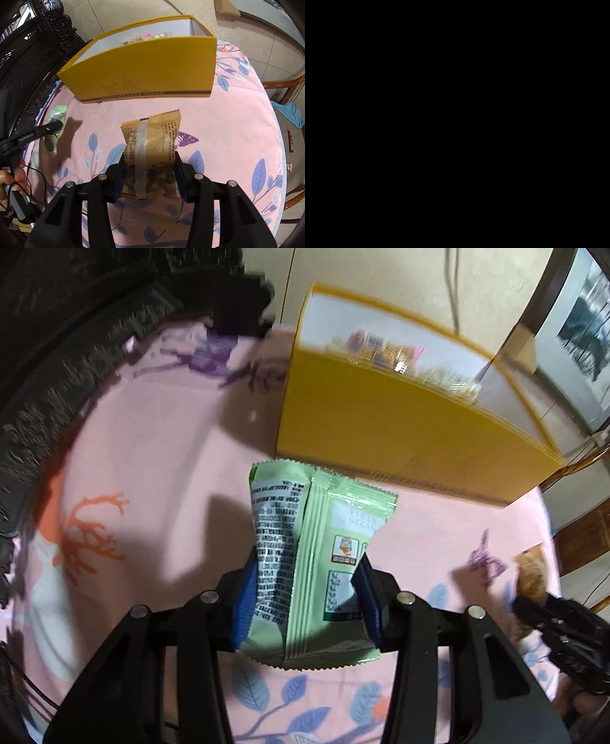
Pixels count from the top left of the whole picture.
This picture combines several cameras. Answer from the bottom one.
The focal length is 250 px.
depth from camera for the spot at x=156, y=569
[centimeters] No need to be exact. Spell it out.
sixteen centimetres
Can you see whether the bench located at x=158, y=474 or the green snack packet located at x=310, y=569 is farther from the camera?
the bench
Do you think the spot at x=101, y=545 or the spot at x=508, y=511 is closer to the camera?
the spot at x=101, y=545
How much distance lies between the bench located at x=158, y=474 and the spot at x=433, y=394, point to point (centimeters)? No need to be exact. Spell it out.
twenty-three centimetres
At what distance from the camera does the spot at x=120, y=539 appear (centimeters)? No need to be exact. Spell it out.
sixteen centimetres
